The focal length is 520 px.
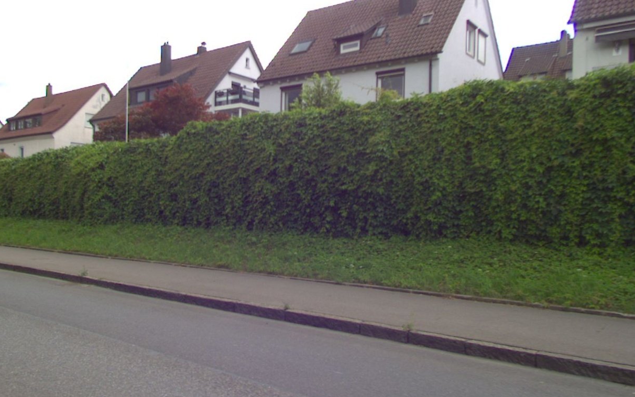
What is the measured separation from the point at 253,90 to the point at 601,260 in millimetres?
29526

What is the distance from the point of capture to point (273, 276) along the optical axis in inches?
420

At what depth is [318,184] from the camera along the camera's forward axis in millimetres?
12854

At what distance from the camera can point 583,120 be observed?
973 centimetres

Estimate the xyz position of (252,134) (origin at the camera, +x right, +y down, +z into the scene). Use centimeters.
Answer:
(-178, -168, 1396)

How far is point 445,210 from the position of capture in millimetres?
11007

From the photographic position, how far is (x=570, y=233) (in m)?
9.90

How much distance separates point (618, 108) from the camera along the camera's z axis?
31.6ft

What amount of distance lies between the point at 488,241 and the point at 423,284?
78.3 inches

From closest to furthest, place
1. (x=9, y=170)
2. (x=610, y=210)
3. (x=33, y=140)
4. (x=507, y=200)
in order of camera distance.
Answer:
(x=610, y=210) → (x=507, y=200) → (x=9, y=170) → (x=33, y=140)

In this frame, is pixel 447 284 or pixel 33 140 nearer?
pixel 447 284

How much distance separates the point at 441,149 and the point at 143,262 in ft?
25.4

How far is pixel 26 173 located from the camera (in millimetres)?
21548

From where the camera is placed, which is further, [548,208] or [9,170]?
[9,170]

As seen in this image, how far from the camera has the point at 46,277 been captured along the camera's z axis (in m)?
11.2

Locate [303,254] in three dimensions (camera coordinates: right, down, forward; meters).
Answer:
(-0.35, 1.20, 11.53)

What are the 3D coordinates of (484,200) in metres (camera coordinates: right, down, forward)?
(3.18, 0.04, 10.59)

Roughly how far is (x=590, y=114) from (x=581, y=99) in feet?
1.02

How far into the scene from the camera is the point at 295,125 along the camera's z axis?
43.6 ft

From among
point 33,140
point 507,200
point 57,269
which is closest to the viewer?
point 507,200

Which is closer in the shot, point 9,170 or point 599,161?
point 599,161

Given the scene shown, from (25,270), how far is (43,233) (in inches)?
273

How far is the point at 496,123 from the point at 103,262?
9.86 meters
